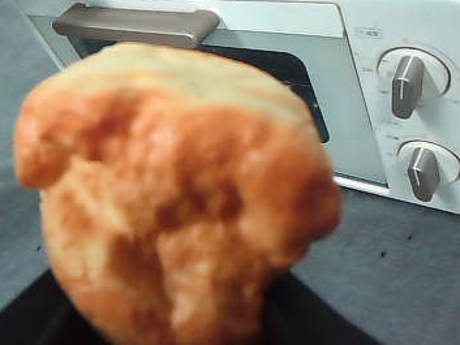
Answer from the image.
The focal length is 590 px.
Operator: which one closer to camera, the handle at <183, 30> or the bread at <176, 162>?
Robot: The bread is closest.
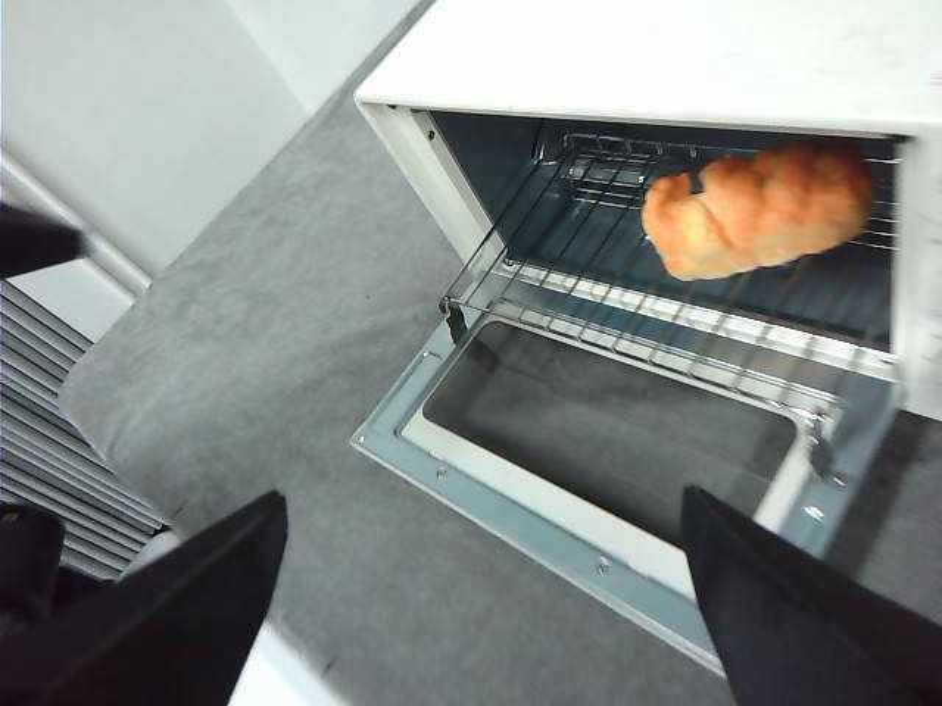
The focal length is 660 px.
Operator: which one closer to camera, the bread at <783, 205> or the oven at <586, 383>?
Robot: The bread is closest.
